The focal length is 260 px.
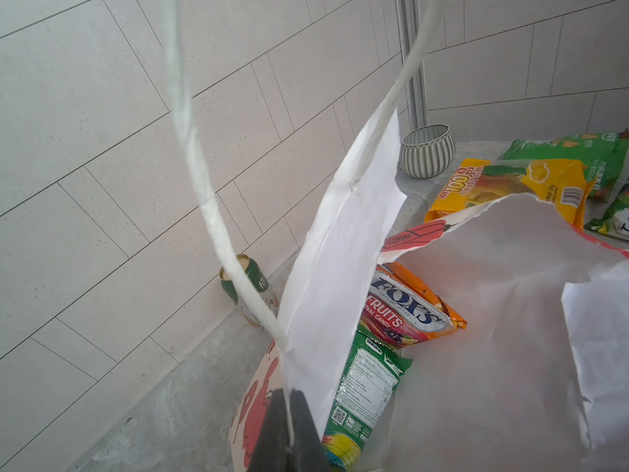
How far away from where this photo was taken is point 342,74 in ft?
1.919

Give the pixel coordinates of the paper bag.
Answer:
[510, 327]

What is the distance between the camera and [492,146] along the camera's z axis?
60.2 centimetres

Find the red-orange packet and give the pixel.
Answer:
(404, 315)

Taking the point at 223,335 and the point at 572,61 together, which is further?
the point at 572,61

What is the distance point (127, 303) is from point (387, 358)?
0.402m

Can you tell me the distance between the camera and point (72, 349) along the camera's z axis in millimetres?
354

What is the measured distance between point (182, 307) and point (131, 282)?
0.098m

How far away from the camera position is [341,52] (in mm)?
569

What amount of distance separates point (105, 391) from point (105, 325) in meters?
0.114

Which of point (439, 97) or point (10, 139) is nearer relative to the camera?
point (10, 139)

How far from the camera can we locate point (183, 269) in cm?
44.4

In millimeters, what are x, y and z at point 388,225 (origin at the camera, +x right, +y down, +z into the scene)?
(44, -5, 167)

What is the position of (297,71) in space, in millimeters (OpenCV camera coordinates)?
(-36, -288, 512)

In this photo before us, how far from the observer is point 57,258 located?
0.325m

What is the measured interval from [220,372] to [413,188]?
0.506 m

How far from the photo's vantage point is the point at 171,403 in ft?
1.290

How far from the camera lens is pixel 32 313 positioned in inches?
12.46
